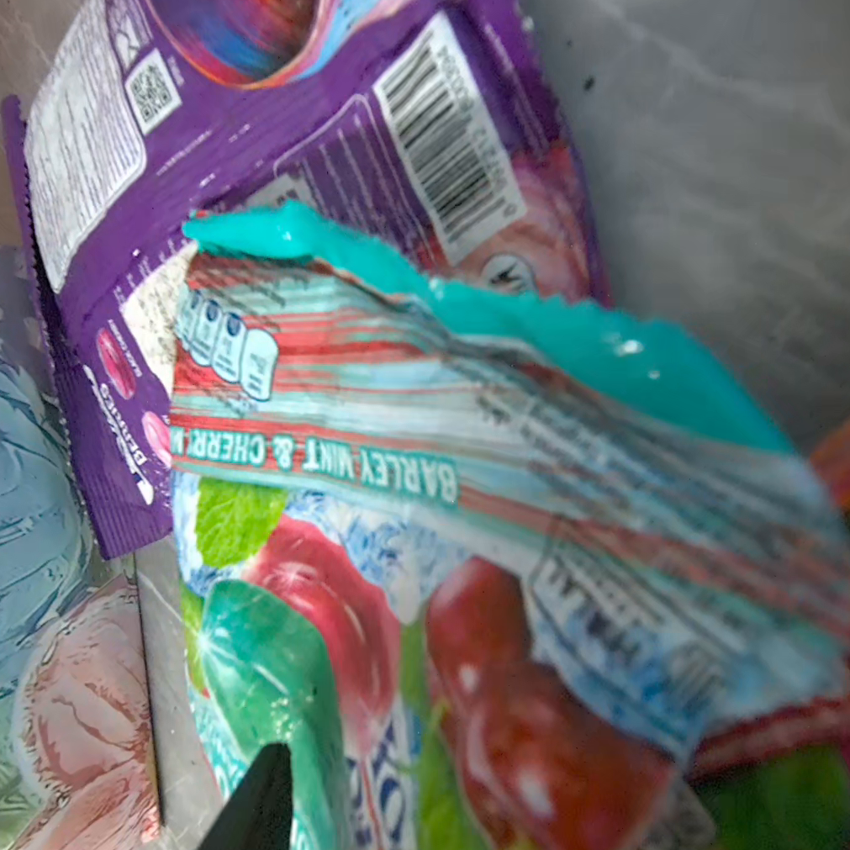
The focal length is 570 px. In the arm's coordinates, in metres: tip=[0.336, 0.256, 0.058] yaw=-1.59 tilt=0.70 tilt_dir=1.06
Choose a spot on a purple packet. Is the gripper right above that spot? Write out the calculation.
Purple packet: at (302, 134)
Going straight down, the gripper lands at: (385, 773)
Error right in the image ≈ -0.035 m
Error up in the image ≈ 0.105 m
Image right, in the arm's axes = (cos(yaw), sin(yaw)) = (cos(-1.59), sin(-1.59)) = (-0.019, -1.000)
Image up, in the arm's axes = (-sin(yaw), cos(yaw)) = (1.000, -0.019)
Move = error right × image right + error up × image up = -0.035 × (-0.019, -1.000) + 0.105 × (1.000, -0.019) = (0.106, 0.033) m
Target = tip + move = (0.336, 0.256) + (0.106, 0.033) = (0.442, 0.289) m
Distance to move = √(0.106² + 0.033²) = 0.111 m
Lined up (within 0.02 m)? 0.111 ≥ 0.02, so no
